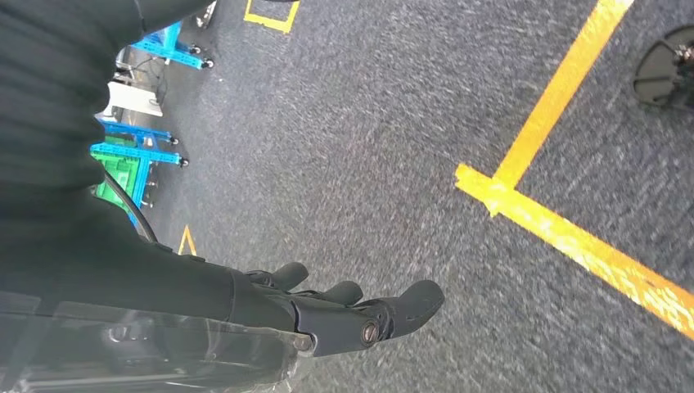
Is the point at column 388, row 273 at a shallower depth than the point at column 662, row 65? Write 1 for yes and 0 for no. 0
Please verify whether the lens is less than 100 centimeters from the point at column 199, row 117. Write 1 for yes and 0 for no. 0
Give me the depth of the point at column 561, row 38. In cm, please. 55.9 centimeters.
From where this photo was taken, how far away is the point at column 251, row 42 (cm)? 166.1 centimeters.
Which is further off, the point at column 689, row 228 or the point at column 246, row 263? The point at column 246, row 263.
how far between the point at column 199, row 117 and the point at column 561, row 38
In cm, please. 209.9 centimeters.
